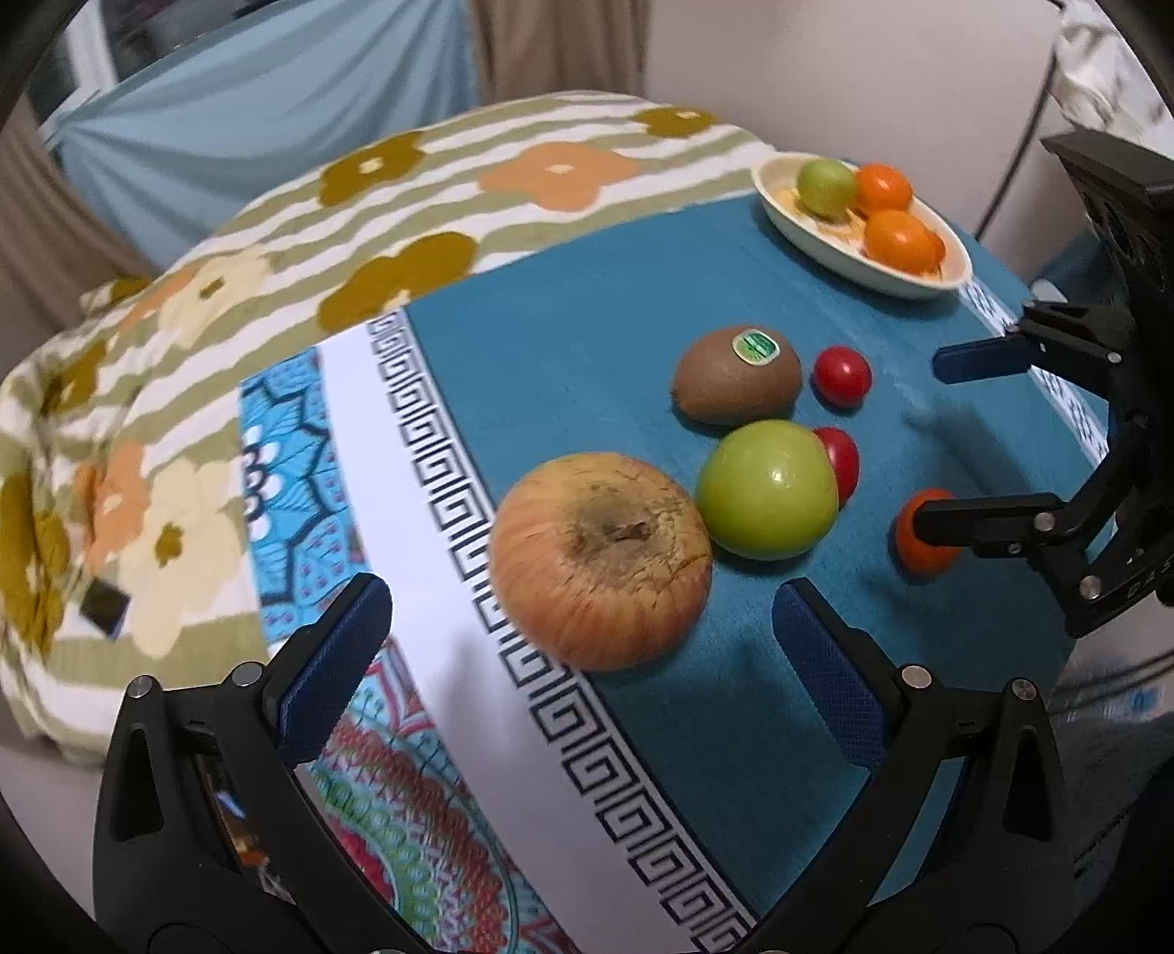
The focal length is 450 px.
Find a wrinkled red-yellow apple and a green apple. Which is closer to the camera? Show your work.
Wrinkled red-yellow apple: pixel (600, 558), depth ≈ 11.8 cm
Green apple: pixel (765, 489), depth ≈ 14.3 cm
Depths: 11.8 < 14.3
Answer: wrinkled red-yellow apple
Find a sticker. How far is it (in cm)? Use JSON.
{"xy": [757, 348], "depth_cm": 18.6}
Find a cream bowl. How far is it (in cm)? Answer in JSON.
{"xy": [814, 241], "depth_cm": 24.7}
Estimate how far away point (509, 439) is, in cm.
21.0
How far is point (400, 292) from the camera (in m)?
0.56
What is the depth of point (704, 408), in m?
0.19
